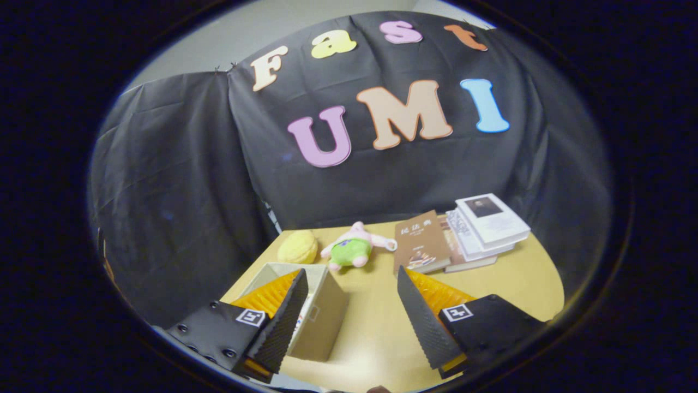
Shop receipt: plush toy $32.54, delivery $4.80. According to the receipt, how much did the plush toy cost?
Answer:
$32.54
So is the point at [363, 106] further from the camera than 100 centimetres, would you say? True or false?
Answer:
false
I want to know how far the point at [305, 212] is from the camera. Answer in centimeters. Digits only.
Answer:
106.1
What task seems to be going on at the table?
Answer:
Probably picking up or sorting tabletop items
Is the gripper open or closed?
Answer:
Open
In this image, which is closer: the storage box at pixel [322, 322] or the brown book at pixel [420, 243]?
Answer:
storage box
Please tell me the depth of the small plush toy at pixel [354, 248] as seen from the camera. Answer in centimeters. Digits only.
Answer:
54.3
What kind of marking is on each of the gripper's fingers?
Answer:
Each finger has a square black-and-white marker on it.
